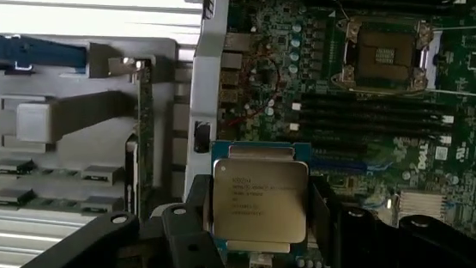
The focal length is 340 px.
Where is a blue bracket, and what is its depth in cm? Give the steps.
Location: (23, 51)
Edge pixels: (33, 64), (34, 38)
Apparent size = sqrt((34 - 33)**2 + (64 - 38)**2) = 26 px
Physical size ~ 2.1 cm
Distance from the camera = focal length * physical size / apparent size = 340 * 2.1 / 26 = 27.5 cm
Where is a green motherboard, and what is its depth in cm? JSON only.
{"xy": [408, 141], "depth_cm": 34.9}
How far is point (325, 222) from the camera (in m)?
0.113
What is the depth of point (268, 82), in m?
0.357
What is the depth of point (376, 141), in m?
0.352
